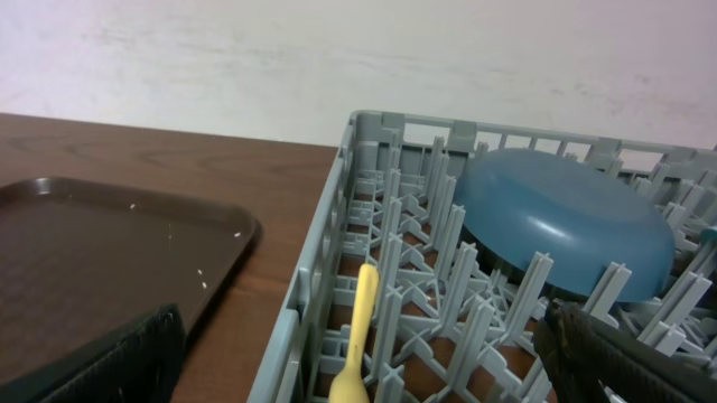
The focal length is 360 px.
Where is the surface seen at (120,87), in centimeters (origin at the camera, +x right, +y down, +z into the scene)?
(-38.0, -18.2, 58.3)

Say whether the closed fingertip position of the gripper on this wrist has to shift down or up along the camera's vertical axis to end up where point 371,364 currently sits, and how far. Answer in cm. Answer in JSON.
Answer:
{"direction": "down", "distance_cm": 7.9}

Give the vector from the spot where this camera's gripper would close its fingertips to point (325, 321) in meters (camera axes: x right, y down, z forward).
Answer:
(-0.023, 0.059, 0.185)

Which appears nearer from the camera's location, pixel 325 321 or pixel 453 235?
pixel 325 321

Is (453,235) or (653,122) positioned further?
(653,122)

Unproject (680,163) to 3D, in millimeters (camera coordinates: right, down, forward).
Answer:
(414, -46, 458)

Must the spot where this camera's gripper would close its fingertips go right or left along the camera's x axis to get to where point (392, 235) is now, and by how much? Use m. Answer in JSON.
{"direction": "right", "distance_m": 0.027}

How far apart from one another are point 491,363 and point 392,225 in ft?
0.415

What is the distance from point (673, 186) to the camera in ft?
1.543

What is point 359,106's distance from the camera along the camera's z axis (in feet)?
1.868

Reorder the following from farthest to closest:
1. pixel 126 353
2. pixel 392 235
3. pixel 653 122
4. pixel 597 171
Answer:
pixel 653 122
pixel 597 171
pixel 392 235
pixel 126 353

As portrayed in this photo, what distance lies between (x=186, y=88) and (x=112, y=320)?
0.408m

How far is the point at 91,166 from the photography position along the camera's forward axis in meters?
0.488

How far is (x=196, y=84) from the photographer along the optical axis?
0.571 meters

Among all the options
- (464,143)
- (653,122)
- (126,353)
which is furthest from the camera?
(653,122)

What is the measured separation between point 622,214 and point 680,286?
0.066 metres

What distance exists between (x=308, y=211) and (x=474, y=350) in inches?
10.36

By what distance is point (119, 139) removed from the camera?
56.3 centimetres

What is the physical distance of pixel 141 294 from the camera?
12.07 inches

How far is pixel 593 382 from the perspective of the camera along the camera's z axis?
3.07 inches

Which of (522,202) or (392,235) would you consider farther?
(522,202)

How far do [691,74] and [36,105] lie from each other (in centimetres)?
102.1

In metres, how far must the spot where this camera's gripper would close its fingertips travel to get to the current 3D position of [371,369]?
0.174

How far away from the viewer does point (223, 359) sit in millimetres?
265

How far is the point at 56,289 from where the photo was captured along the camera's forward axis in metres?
0.303

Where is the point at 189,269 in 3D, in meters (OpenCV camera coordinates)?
(-0.154, 0.065, 0.338)

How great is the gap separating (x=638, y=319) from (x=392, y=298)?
0.247 meters
